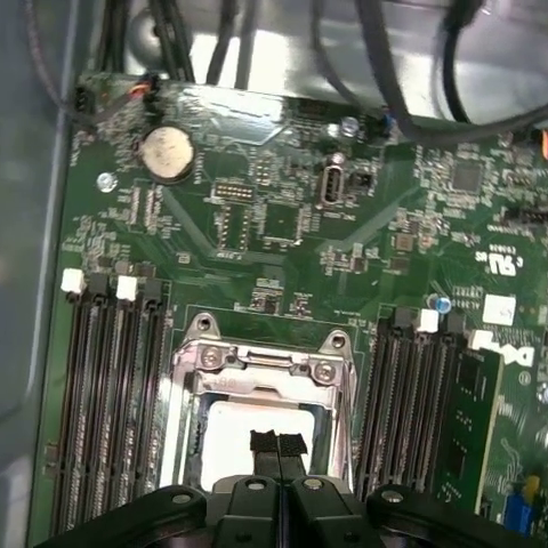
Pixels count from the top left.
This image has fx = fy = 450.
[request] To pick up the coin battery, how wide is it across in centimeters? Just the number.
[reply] 2.3
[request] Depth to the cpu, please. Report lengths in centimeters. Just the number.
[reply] 17.9
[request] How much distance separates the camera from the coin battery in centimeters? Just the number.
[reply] 17.7
